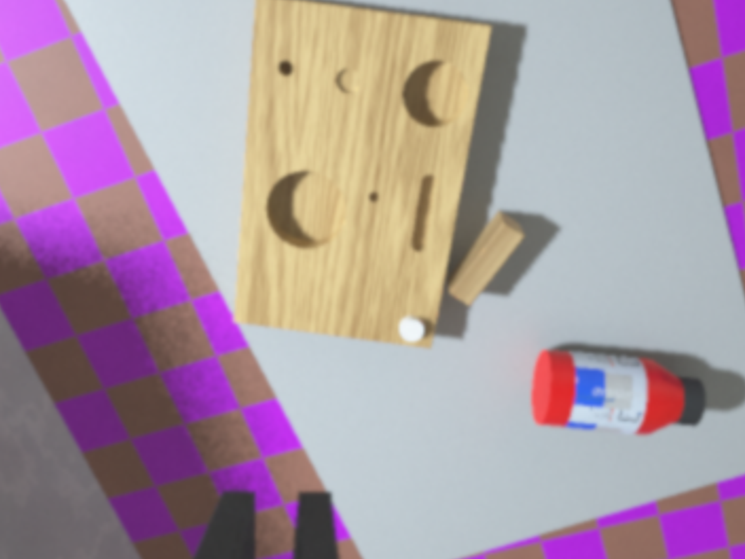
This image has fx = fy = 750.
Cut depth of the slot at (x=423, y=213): 7 mm
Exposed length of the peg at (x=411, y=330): 7 mm
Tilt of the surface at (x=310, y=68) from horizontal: 0 deg
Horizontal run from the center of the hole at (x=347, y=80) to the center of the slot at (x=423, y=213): 85 mm
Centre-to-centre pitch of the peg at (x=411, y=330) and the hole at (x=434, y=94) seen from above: 137 mm
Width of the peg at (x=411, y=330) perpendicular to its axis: 14 mm
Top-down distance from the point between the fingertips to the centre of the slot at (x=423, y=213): 45 mm
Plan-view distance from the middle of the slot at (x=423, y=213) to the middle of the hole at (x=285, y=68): 110 mm
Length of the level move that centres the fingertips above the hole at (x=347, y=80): 55 mm
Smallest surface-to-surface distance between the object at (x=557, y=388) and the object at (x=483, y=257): 58 mm
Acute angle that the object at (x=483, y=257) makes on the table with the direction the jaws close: 59 deg
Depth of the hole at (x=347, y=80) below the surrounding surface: 3 mm
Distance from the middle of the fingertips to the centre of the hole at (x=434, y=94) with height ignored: 66 mm
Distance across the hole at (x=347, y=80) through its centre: 13 mm
